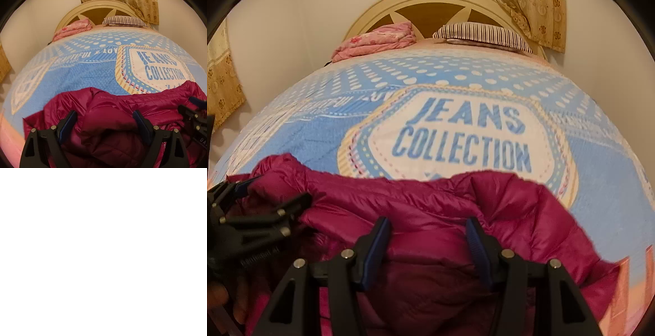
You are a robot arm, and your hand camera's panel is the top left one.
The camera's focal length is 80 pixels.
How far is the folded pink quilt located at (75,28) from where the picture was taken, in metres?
0.740 metres
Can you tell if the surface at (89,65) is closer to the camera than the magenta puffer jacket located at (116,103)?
No
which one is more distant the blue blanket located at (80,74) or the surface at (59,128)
The blue blanket located at (80,74)
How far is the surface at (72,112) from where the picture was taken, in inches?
3.7 inches
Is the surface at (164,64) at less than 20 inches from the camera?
Yes
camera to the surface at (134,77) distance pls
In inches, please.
7.0 inches
